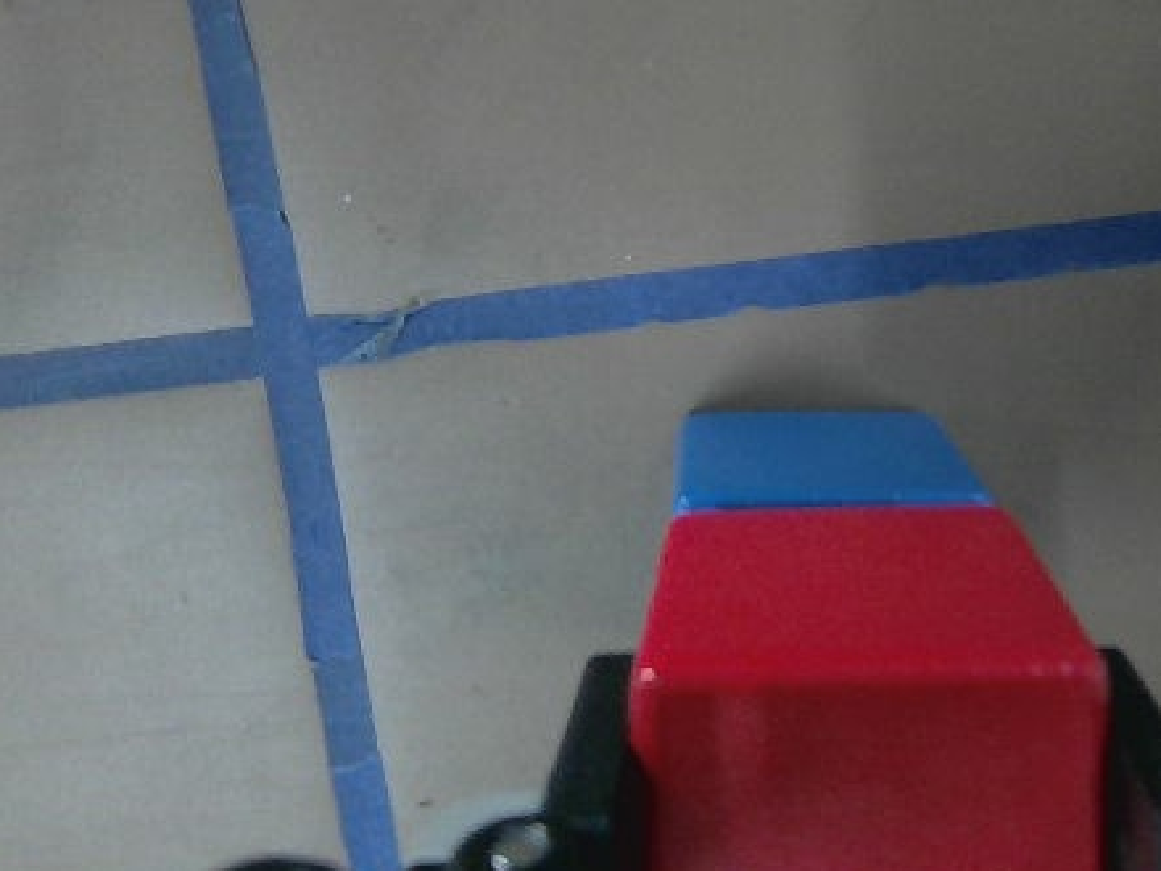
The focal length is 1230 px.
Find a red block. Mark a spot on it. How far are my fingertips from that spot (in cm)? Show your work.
Where the fingertips would meet: pixel (852, 716), depth ≈ 16.0 cm
Red block: pixel (872, 690), depth ≈ 12.8 cm
Ahead = object depth - fingertip depth = 12.8 - 16.0 = -3.2 cm
Right of the fingertips ≈ 0.0 cm
Down from the fingertips ≈ -1.4 cm
Straight-line distance = √(ahead² + right² + down²) = √((-3.2)² + 0.0² + (-1.4)²) = 3.5 cm
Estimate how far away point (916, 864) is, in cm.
13.1
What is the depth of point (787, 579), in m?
0.150
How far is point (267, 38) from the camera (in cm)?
22.0
